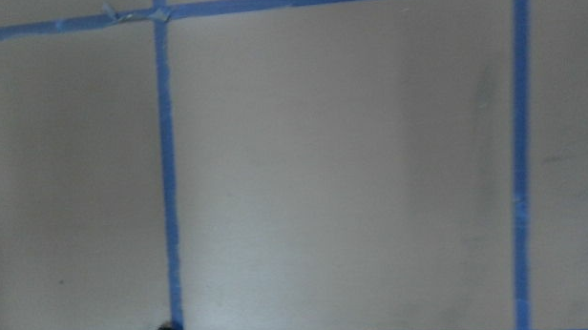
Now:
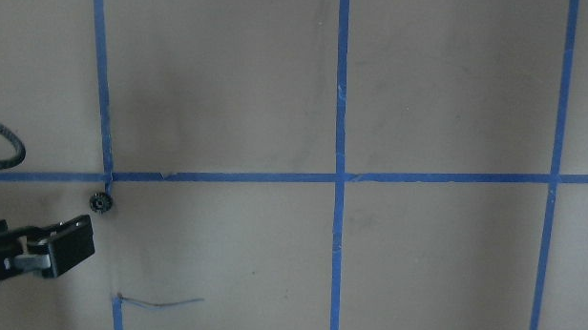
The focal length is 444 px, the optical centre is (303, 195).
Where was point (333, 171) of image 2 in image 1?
[512, 327]
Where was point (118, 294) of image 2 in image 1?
out of view
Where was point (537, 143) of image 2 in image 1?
out of view
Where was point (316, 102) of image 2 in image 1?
[480, 223]
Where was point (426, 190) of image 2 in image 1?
out of view
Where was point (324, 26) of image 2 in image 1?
[487, 109]
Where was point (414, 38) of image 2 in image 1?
out of view
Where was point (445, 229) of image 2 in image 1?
out of view
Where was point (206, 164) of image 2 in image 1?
[313, 321]
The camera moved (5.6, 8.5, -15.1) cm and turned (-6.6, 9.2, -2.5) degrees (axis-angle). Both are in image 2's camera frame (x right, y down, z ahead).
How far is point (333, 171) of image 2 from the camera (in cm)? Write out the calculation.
In image 1: (512, 327)
Lens distortion: small
Without the rotation = (512, 327) rotated by (6.6, -9.2, 2.5) degrees = (422, 274)
Parallax in y = 274 − 171 = 103 px
Pixels from centre = 274 − 195 = 79 px
Depth = (focal length × move down − pixels from centre × move ahead) ÷ parallax = (444 × 8.5 − 79 × (-15.1)) ÷ 103 = (3774 − (-1192.9)) ÷ 103 = 4966.9 ÷ 103 = 48.2 cm
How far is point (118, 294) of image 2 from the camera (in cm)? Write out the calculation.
In image 1: out of view, so can't triangulate
Depth ≈ 49.9 cm
